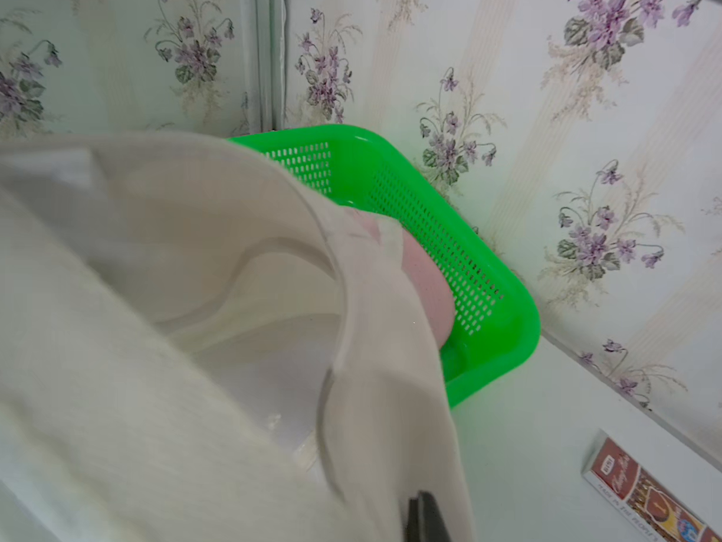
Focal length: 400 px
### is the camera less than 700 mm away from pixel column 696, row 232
yes

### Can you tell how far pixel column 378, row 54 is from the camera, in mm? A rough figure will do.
roughly 535 mm

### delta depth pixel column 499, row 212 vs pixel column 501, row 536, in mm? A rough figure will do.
roughly 169 mm

